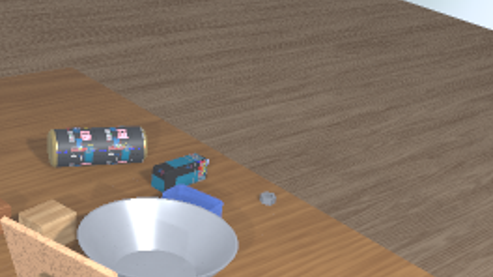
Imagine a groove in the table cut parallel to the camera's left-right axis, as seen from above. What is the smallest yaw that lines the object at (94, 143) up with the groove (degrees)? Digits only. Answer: 22
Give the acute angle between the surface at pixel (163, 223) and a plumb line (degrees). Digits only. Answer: 41
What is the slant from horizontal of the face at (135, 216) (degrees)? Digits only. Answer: 51
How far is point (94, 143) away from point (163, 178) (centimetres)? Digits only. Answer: 11.3
